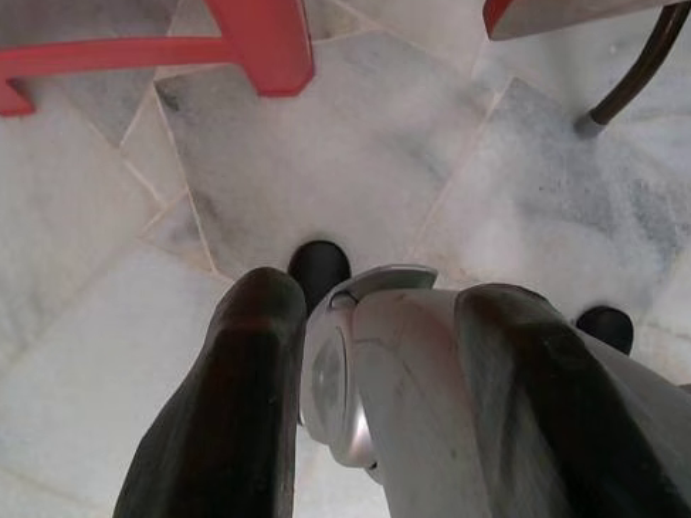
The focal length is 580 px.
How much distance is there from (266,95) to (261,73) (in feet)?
0.20

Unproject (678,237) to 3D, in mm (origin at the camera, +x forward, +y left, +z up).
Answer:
(659, -379, 24)

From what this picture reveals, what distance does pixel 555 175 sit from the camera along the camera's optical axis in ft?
2.12

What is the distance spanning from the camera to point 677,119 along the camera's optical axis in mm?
652

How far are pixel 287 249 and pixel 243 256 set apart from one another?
0.05 metres

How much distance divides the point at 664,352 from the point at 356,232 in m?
0.38

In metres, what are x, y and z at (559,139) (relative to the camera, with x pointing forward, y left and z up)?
(0.644, -0.237, 0.132)

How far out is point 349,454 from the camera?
0.881ft

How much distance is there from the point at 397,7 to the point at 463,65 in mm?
94

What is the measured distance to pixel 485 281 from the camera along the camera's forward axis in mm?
645

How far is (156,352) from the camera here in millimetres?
622

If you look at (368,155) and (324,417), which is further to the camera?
(368,155)

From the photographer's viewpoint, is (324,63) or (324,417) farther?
(324,63)

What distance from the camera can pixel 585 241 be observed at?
651mm

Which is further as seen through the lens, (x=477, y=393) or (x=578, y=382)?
(x=477, y=393)

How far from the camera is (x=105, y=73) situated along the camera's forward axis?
60.6cm

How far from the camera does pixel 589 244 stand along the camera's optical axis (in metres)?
0.65

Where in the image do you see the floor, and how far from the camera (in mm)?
(305, 153), 624 mm
